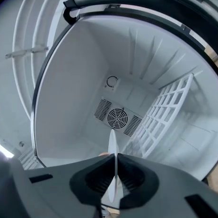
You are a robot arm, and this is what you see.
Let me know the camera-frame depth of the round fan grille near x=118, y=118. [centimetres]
27.8

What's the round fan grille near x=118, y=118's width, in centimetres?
7.8

